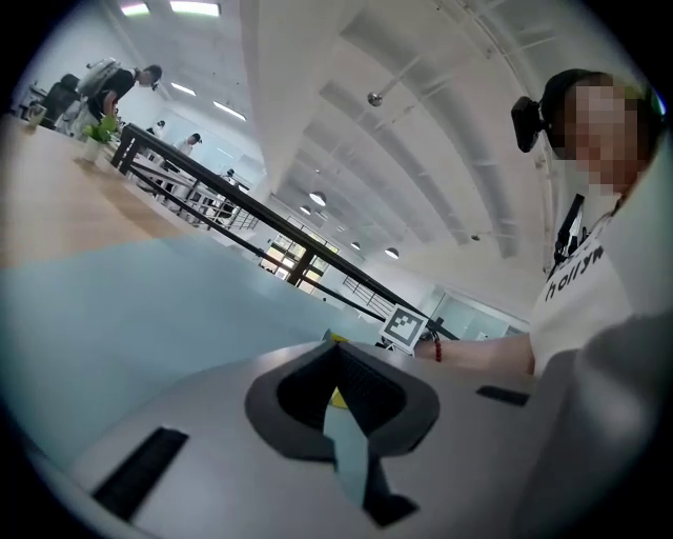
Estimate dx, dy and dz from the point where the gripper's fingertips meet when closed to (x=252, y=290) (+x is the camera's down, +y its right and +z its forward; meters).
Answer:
(0.019, -0.282, 0.384)

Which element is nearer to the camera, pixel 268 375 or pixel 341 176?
pixel 268 375

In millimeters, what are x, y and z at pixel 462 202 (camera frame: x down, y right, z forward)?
(-1475, 2857, 2853)

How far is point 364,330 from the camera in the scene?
81.3 cm

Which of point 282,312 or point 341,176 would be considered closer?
point 282,312

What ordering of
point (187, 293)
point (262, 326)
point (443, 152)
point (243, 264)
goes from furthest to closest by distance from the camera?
point (443, 152) → point (243, 264) → point (262, 326) → point (187, 293)

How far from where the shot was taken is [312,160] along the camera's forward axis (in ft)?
13.490

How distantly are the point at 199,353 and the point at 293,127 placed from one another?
422.6 centimetres

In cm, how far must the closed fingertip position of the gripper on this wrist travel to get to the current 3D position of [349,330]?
62.9

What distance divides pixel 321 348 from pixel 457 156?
347.7cm

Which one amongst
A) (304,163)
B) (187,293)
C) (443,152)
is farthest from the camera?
(304,163)

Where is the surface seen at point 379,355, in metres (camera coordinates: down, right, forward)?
(0.052, 0.027, 0.087)

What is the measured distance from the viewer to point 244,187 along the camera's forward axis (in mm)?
4075

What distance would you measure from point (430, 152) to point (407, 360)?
11.933 feet

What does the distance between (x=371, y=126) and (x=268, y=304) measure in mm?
3790

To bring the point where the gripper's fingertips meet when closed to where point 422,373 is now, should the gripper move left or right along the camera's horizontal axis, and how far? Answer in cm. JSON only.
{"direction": "right", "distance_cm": 3.5}

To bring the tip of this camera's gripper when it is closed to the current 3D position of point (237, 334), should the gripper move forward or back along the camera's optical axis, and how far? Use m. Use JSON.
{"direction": "forward", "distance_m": 0.157}

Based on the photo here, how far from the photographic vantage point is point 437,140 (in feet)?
6.558

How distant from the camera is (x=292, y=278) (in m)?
0.955

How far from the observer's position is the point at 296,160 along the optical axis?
14.063 feet

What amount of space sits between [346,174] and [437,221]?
293.4 centimetres

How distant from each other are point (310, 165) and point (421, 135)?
3243 mm

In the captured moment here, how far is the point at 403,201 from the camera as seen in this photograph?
4.070 metres

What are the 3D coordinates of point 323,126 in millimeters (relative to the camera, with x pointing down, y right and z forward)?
(-3384, -273, 3049)

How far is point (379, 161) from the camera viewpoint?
10.899 ft

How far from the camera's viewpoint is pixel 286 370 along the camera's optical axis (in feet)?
0.232

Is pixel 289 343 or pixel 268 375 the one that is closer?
pixel 268 375
